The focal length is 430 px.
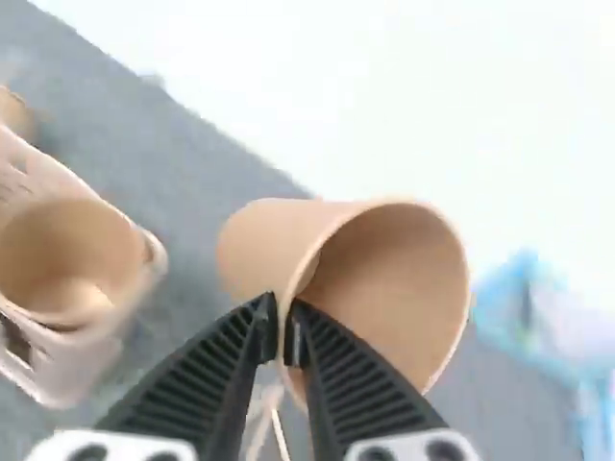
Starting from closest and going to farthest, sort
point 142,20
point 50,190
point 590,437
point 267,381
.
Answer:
1. point 50,190
2. point 267,381
3. point 142,20
4. point 590,437

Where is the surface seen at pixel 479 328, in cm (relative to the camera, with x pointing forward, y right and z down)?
(59.6, 22.1, 13.5)

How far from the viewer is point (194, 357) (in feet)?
0.32

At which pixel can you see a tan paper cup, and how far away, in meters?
(384, 279), 0.201 meters

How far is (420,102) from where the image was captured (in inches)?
19.15

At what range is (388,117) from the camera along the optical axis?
1.669 feet

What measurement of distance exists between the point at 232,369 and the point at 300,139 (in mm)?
483

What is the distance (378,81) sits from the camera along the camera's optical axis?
0.48 metres

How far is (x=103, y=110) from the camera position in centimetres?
50.3

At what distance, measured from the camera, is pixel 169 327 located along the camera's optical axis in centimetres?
38.7

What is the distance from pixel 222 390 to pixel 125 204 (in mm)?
414

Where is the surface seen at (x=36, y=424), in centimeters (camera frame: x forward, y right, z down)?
(30.7, -19.9, 13.7)

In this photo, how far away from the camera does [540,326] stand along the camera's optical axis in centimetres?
65.3

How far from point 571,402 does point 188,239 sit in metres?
0.57

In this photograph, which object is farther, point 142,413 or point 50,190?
point 50,190

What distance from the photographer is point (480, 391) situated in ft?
1.76

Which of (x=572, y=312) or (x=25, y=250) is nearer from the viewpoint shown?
(x=25, y=250)

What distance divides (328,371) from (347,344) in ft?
0.03
